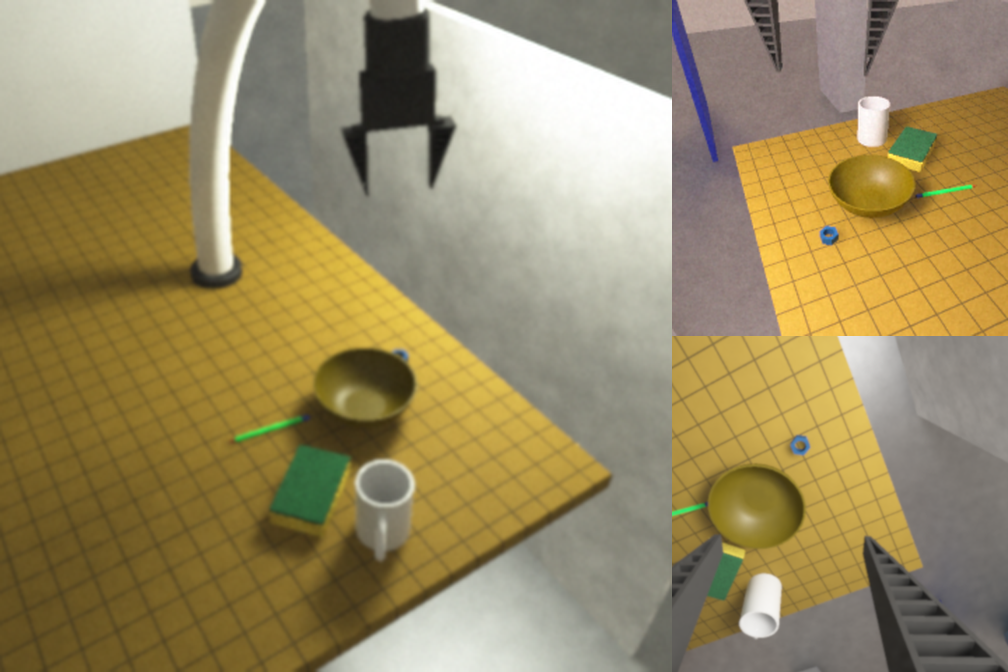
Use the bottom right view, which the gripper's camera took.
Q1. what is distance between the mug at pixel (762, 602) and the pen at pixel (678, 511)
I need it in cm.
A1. Roughly 20.6 centimeters in a straight line.

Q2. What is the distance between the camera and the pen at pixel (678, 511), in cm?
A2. The camera is 43.0 centimeters from the pen at pixel (678, 511).

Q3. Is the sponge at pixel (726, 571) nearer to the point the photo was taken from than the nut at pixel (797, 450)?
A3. No

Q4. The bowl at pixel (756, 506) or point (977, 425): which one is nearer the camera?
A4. The bowl at pixel (756, 506) is nearer.

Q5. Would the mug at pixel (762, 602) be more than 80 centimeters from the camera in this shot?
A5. No

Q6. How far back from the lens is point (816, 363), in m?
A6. Estimated at 0.362 meters.

